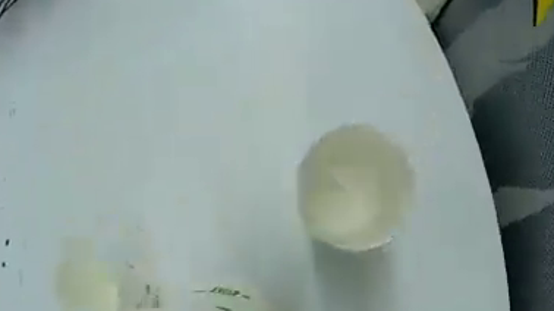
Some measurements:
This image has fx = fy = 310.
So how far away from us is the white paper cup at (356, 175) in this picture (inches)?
That's 7.2 inches.
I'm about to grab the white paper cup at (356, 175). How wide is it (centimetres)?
Best guess: 6.8 centimetres.
